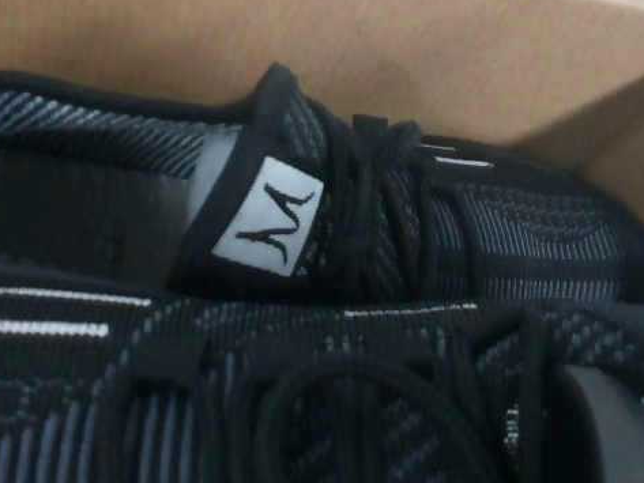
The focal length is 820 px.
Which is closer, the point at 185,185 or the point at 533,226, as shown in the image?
the point at 185,185

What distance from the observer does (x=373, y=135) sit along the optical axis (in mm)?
253

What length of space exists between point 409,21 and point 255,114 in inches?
3.10

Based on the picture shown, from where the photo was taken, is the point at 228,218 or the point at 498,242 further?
the point at 498,242

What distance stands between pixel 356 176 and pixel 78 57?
3.64 inches

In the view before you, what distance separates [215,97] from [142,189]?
0.205 ft

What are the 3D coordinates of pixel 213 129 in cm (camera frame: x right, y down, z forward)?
(-2.8, -2.9, 21.3)

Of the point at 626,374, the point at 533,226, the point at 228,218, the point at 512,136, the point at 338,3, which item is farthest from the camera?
the point at 512,136

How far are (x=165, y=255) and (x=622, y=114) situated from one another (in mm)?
184

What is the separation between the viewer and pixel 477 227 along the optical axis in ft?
0.852

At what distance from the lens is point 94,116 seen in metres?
0.206

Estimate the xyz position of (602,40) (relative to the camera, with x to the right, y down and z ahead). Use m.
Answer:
(0.091, -0.066, 0.273)

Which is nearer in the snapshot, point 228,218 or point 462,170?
point 228,218

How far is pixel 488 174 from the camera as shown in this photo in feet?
0.943

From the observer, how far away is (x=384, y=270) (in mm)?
229

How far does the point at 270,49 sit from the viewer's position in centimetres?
25.2

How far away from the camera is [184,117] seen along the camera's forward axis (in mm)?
211

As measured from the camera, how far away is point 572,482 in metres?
0.080

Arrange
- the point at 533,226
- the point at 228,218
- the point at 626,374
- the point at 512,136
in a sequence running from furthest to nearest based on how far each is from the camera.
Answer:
the point at 512,136 > the point at 533,226 > the point at 228,218 > the point at 626,374

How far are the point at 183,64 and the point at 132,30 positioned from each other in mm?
20

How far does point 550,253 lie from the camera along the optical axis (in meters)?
0.273

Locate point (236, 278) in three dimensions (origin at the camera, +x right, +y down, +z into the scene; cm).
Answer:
(-2.1, 0.9, 20.4)

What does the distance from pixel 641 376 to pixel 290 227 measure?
4.47 inches
